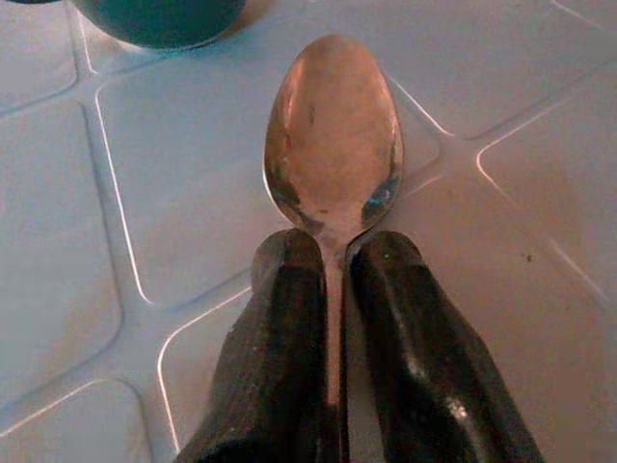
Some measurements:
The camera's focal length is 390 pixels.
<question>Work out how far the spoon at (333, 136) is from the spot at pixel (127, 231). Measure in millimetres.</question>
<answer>roughly 65 millimeters</answer>
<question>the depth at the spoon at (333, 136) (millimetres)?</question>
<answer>roughly 118 millimeters</answer>
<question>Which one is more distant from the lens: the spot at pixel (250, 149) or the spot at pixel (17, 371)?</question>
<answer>the spot at pixel (250, 149)</answer>
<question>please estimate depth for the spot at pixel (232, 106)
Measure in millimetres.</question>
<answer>roughly 133 millimeters</answer>
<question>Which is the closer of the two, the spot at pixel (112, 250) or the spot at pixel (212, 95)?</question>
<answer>the spot at pixel (112, 250)</answer>
